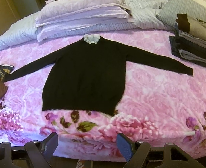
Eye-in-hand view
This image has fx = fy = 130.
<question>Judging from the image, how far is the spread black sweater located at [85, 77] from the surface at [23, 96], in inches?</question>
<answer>About 14.6 inches.</answer>
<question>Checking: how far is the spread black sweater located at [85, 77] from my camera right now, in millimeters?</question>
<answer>About 702 millimeters.</answer>
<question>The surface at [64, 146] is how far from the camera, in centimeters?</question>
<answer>About 57.8 centimeters.</answer>
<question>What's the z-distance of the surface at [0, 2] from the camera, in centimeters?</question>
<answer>About 155.3 centimeters.</answer>
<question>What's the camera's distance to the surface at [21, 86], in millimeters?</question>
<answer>About 730 millimeters.</answer>
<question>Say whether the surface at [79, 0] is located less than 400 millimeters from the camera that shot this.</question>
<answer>No.</answer>
